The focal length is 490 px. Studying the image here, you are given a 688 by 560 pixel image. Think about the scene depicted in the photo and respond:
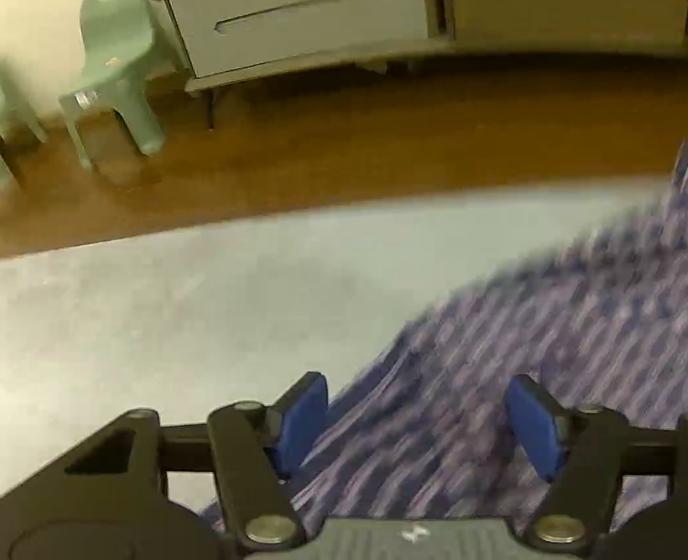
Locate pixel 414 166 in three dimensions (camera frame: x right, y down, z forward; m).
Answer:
(0.136, -0.225, 0.935)

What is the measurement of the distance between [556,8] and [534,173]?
40.9 centimetres

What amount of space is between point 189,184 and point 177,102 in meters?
0.480

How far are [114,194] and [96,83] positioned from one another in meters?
0.326

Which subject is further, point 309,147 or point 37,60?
point 37,60

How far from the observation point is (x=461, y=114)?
3.290 feet

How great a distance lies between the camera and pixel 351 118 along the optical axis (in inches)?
43.08

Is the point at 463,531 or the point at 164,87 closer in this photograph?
the point at 463,531

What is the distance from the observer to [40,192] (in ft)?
4.413

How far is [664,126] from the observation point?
0.842 meters

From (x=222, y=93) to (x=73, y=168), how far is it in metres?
0.549

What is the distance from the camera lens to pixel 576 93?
97.3 centimetres

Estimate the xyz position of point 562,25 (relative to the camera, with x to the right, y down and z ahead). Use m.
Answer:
(0.466, -0.572, 0.892)

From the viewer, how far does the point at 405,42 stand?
101.8 centimetres

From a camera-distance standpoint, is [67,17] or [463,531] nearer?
[463,531]

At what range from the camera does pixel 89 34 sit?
1.263 m

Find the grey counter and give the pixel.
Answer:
(153, 300)

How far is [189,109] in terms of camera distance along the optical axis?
4.437ft
